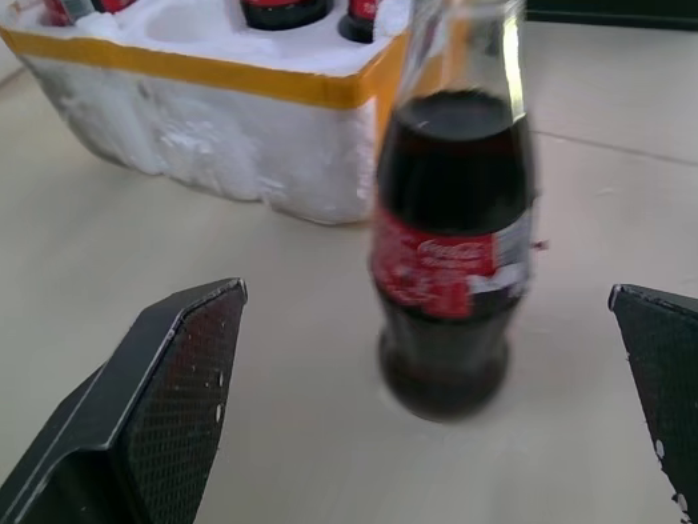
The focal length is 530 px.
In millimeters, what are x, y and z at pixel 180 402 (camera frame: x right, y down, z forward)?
(-22, 19, 69)

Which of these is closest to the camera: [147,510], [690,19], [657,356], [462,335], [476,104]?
[147,510]

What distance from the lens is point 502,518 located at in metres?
0.194

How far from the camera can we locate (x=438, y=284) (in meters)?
0.165

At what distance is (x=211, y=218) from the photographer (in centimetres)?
34.0

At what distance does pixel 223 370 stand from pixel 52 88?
12.36 inches

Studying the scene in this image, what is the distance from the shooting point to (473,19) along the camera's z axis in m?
0.128

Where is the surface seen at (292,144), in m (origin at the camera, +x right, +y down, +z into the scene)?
(-0.028, -0.058, 0.263)

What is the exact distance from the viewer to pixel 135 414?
5.9 centimetres

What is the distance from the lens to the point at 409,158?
0.497ft

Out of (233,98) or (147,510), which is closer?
(147,510)

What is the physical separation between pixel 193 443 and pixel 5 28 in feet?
1.076

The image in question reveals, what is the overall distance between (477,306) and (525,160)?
1.87 inches

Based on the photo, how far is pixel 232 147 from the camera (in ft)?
0.940

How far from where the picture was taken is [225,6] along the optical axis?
34.2cm

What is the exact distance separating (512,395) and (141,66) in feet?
0.799

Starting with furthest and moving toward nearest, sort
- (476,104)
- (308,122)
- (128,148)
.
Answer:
(128,148) > (308,122) > (476,104)

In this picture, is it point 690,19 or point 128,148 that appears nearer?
point 128,148

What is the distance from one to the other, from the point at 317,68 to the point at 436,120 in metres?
0.103

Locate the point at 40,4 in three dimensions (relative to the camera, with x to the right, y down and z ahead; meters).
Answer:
(-0.183, -0.153, 0.312)

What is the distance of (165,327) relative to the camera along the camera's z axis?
7.2 centimetres

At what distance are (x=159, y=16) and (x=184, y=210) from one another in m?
0.120

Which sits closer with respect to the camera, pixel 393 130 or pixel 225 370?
pixel 225 370
